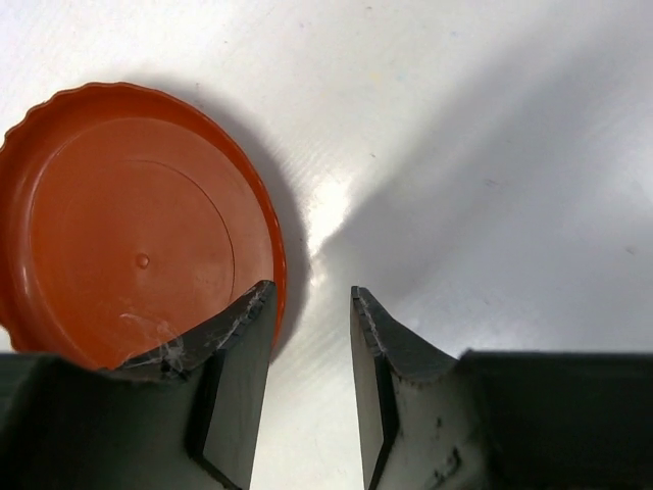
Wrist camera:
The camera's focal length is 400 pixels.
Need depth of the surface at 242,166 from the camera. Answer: That's 0.182 m.
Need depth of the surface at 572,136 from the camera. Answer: That's 0.160 m.
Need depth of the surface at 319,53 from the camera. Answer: That's 0.176 m.
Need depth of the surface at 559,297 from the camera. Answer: That's 0.171 m.
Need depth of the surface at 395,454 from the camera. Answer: That's 0.064 m.
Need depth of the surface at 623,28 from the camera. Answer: That's 0.150 m.
